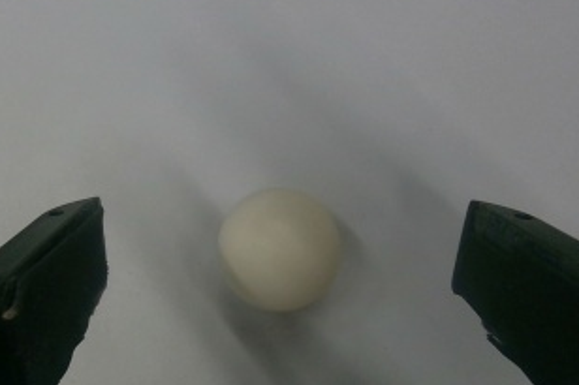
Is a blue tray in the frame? Nope.
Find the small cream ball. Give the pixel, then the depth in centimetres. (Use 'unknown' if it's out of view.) (279,248), 12 centimetres
